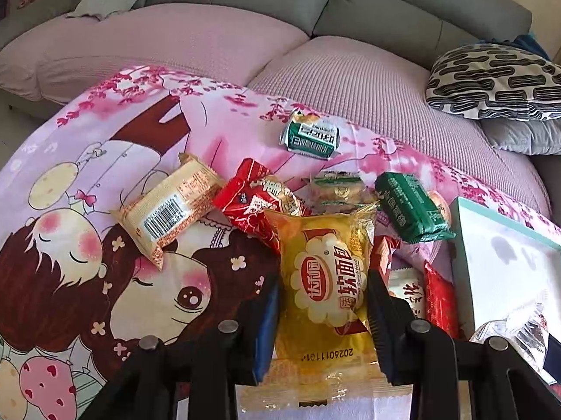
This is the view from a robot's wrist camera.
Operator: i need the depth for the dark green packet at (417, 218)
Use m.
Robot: roughly 0.216 m
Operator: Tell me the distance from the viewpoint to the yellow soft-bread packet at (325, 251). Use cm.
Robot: roughly 11.5 cm
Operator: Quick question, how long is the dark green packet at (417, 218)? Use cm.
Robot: roughly 7.5 cm
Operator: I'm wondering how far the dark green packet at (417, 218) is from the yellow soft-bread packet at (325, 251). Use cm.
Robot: roughly 12.9 cm
